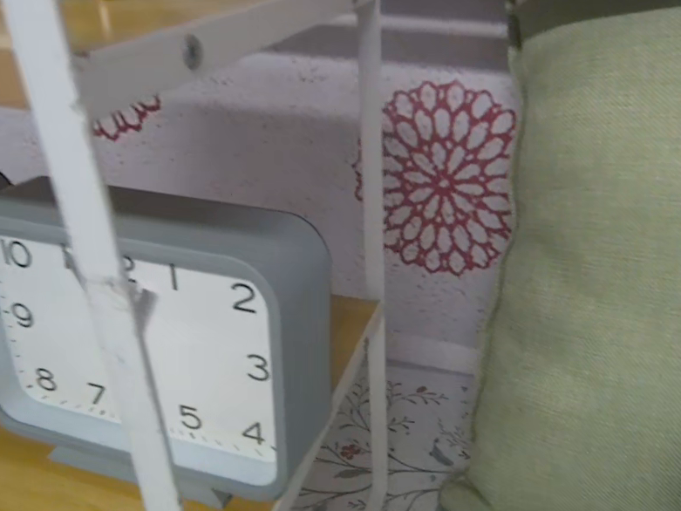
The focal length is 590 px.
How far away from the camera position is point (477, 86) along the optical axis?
48.8 centimetres

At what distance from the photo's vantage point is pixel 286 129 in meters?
0.563

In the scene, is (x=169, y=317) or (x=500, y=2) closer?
(x=169, y=317)

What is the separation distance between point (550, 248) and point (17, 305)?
301mm

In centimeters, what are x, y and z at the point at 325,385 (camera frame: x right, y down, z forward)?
(-0.4, 5.1, 24.4)

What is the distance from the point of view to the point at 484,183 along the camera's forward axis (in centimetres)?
51.9

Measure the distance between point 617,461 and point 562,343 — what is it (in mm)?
77

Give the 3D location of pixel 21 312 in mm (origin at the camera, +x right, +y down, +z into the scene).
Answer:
(-132, 23, 263)

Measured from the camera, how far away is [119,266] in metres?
0.137

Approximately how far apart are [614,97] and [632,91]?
0.035 feet

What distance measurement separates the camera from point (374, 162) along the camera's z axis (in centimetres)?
32.9

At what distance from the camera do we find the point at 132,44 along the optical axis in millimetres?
131

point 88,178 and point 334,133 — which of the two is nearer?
point 88,178

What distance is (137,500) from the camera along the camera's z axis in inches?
9.88

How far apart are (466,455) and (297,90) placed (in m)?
0.334

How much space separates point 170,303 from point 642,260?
0.872 feet

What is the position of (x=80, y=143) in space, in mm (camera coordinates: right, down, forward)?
(-51, -21, 124)

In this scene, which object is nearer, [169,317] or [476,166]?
[169,317]

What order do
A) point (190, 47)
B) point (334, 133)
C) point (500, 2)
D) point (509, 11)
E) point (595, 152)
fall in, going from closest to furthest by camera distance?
point (190, 47) < point (595, 152) < point (509, 11) < point (500, 2) < point (334, 133)

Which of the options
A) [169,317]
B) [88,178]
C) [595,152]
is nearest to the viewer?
[88,178]

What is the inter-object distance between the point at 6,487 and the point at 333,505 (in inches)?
9.40

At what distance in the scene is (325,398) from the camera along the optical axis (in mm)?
246

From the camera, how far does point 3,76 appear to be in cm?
12.8
